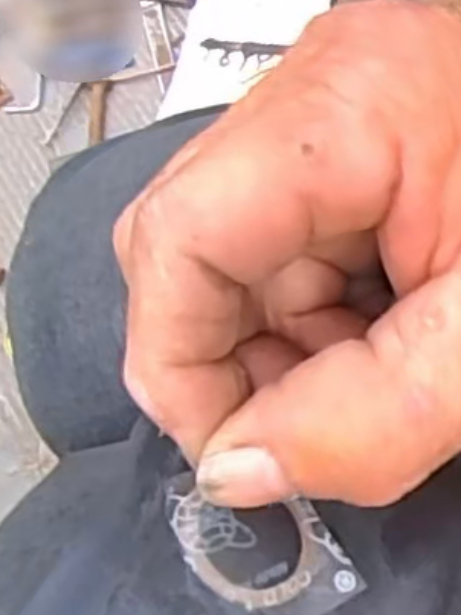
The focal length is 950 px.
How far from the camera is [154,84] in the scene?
2.460ft

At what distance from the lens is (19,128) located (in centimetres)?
73.9

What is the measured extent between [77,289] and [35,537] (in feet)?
0.20

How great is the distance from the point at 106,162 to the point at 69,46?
0.56 meters

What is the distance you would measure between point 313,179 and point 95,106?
0.64 m

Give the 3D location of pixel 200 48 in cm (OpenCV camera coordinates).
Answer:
(-2.3, -20.2, 72.6)

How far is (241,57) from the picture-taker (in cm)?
72.7

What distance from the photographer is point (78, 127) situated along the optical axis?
738 millimetres

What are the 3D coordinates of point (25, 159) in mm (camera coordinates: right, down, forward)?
(-159, -115, 728)

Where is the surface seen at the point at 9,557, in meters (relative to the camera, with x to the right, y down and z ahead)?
(-0.040, 0.046, 0.176)

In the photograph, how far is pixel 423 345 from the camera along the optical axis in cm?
14.5

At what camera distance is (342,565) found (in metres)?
0.16

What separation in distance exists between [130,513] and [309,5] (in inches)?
25.27

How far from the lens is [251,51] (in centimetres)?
72.8

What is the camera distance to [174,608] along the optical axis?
0.15m

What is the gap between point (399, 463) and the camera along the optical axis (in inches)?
5.74

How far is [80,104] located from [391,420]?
0.65 meters
